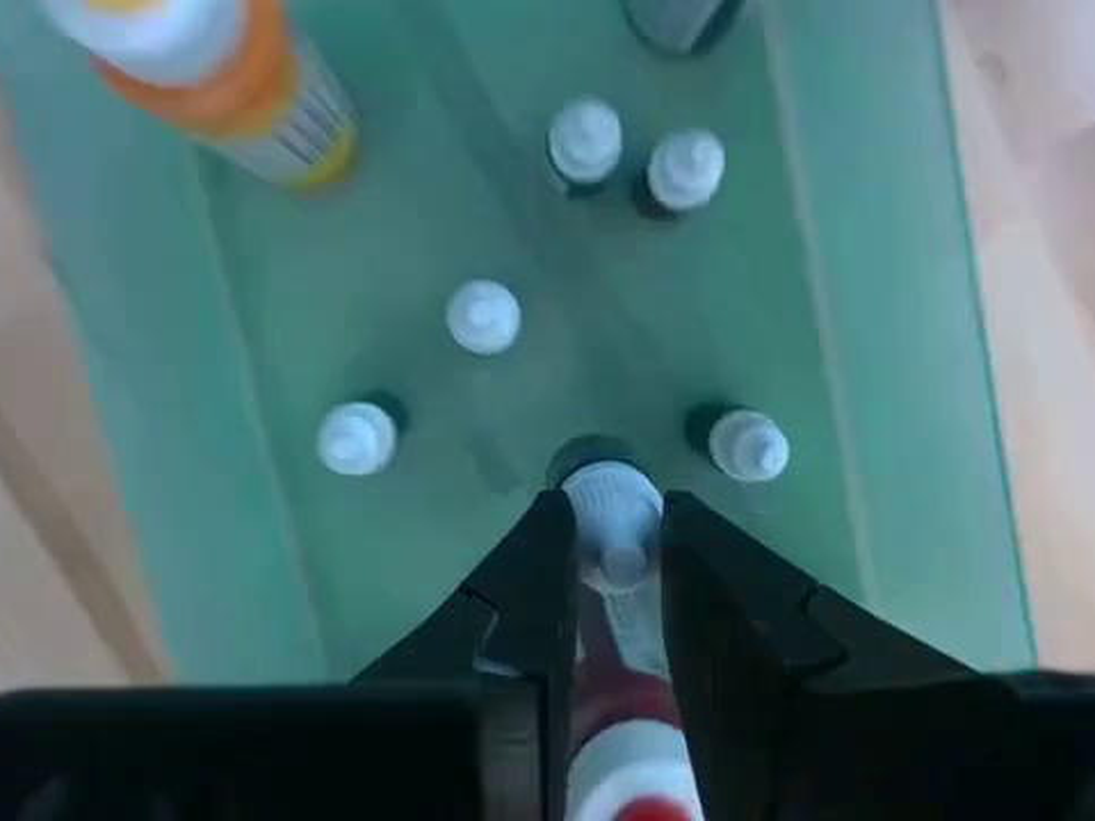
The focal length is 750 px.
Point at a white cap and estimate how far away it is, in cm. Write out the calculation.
Location: (484, 315)
Edges: (445, 318), (518, 318)
Size in pixels = 518 - 445 = 73 px
Physical size ≈ 1.8 cm
Depth = focal length · physical size / size in pixels = 750 · 1.8 / 73 = 18.5 cm
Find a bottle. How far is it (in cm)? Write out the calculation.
Location: (683, 174)
Edges: (648, 160), (714, 190)
Size in pixels = √((714 - 648)² + (190 - 160)²) = 72 px
Physical size ≈ 1.8 cm
Depth = focal length · physical size / size in pixels = 750 · 1.8 / 72 = 18.8 cm
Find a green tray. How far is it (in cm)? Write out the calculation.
Location: (788, 306)
Edges: (84, 341), (980, 325)
Size in pixels = √((980 - 84)² + (341 - 325)²) = 896 px
Physical size ≈ 26.4 cm
Depth = focal length · physical size / size in pixels = 750 · 26.4 / 896 = 22.1 cm
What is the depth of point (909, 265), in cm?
22.2
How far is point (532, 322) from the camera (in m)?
0.22
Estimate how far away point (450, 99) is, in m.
0.21
